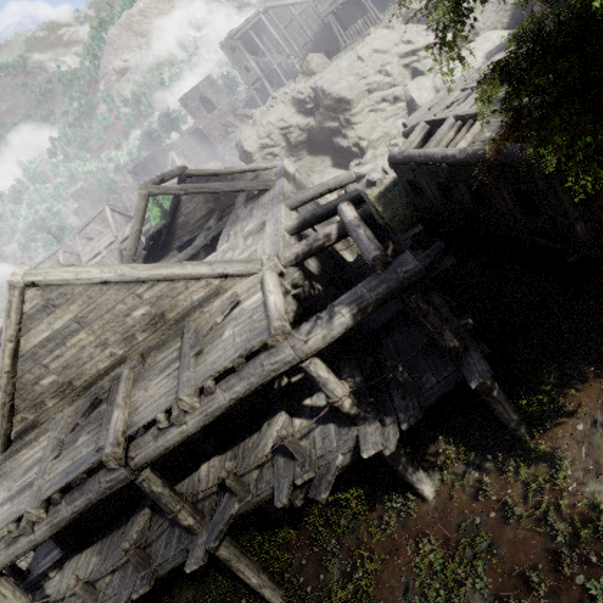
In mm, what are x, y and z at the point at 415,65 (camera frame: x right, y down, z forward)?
(7253, -15010, 27225)

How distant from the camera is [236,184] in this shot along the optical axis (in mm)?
18911

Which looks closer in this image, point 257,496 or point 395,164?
point 257,496

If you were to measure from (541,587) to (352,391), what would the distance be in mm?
4739

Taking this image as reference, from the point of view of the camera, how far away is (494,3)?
2678cm

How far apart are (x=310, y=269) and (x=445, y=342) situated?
15.0 ft

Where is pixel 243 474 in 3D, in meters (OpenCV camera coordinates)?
(-1.22, 3.75, 10.72)

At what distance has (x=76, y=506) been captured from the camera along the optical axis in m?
10.2

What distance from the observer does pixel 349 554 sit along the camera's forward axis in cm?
1087

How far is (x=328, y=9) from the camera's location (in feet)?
108

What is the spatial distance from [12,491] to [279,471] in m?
6.19

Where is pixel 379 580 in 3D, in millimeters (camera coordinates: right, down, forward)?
(1673, 5681, 9927)

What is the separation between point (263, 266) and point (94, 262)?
1696 inches

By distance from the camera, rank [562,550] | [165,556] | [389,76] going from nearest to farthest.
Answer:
[562,550] → [165,556] → [389,76]

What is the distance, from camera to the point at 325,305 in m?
10.9

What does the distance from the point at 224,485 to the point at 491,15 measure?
31.2m

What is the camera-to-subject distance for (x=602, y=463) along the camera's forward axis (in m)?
8.30

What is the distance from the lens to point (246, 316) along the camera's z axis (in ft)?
33.2

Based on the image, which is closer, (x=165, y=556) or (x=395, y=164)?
(x=165, y=556)

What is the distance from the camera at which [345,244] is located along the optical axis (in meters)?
20.4

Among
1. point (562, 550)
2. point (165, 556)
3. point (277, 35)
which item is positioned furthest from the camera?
point (277, 35)

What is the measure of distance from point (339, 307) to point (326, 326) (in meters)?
0.43

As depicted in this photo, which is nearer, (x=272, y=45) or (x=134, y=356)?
(x=134, y=356)
